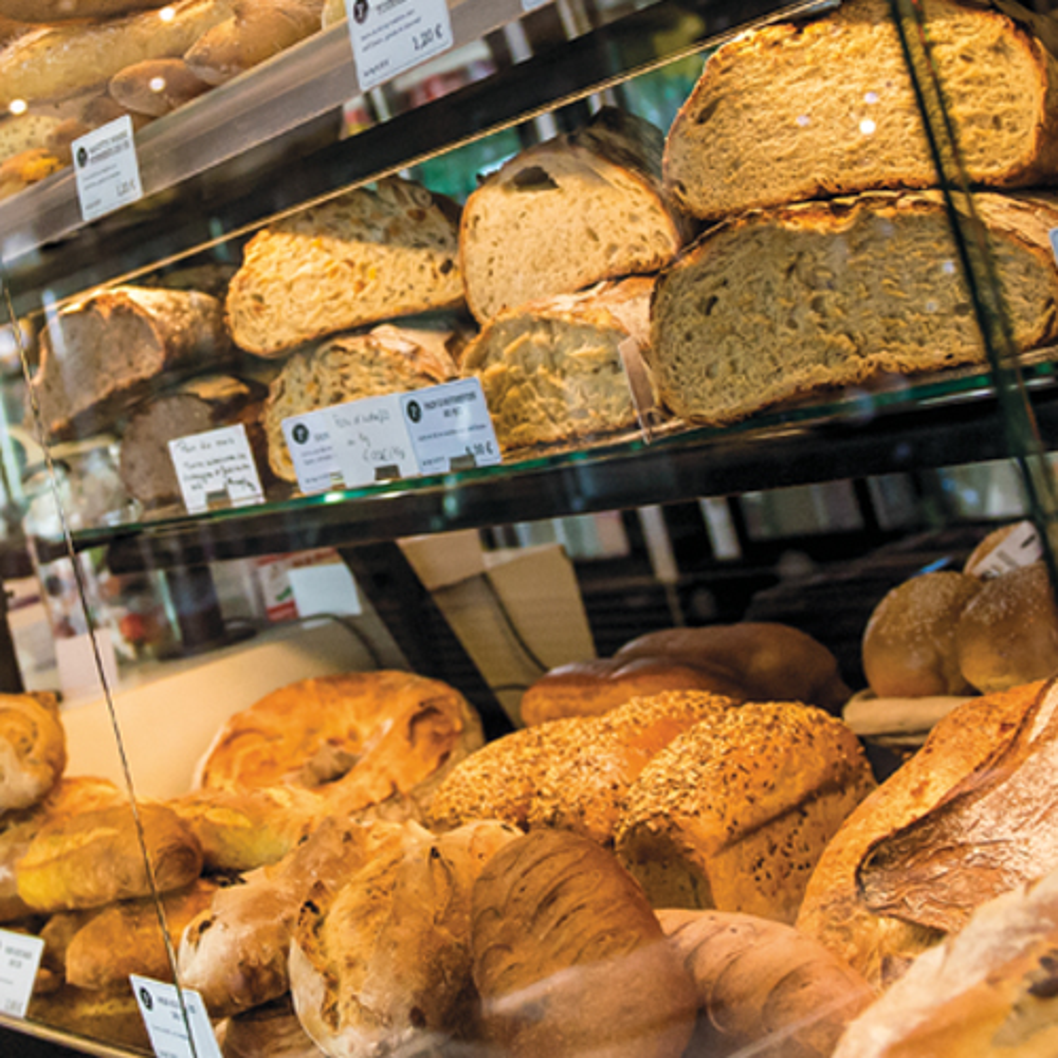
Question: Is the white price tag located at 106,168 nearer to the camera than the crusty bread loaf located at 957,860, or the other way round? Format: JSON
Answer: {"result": "crusty bread loaf"}

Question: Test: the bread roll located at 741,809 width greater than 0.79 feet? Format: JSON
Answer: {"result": false}

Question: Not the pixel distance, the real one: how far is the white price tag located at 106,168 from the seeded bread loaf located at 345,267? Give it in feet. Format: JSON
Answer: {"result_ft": 0.7}

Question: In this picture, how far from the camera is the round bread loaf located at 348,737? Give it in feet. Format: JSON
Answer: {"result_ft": 5.1}

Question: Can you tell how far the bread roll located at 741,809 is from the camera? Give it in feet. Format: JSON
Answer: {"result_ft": 3.8}

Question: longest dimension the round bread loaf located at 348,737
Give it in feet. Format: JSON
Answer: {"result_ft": 0.8}

